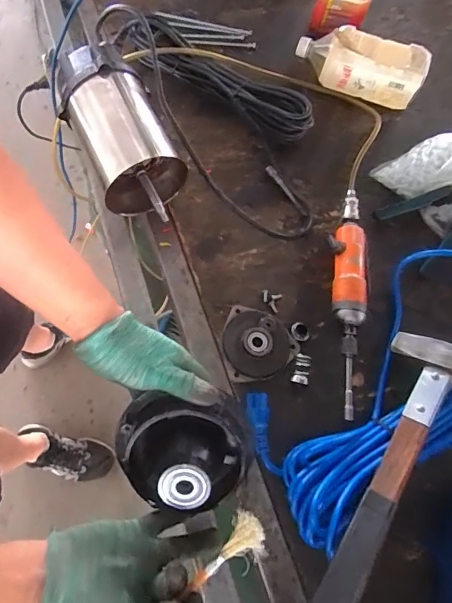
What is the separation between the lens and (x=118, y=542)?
0.408m

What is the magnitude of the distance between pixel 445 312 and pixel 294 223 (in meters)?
0.232

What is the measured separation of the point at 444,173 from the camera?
638 mm

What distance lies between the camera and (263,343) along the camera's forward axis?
0.541m

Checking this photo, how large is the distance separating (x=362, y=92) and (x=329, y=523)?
64.9cm

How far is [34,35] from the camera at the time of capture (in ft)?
6.414

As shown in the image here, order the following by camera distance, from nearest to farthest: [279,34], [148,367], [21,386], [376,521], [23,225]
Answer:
[23,225], [148,367], [376,521], [279,34], [21,386]

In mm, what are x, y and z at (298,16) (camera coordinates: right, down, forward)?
(139, -571, 804)

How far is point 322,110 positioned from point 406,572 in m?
0.635

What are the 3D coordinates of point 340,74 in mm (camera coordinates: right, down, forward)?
(186, -385, 694)

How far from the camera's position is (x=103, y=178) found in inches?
20.81

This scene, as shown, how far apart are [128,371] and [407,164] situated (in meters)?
0.531

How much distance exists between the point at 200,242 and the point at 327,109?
1.091 feet

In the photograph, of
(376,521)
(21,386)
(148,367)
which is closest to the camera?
(148,367)

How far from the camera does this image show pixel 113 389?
129.8 centimetres

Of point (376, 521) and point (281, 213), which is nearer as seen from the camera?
point (376, 521)

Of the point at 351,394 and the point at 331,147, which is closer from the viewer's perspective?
the point at 351,394

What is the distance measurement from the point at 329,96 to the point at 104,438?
1083mm

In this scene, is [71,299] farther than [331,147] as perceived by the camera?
No

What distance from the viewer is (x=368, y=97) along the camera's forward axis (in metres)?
0.723

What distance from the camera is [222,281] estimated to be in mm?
578

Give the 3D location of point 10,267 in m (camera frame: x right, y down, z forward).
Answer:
(-0.196, -0.032, 0.354)

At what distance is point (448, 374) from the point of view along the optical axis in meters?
0.512
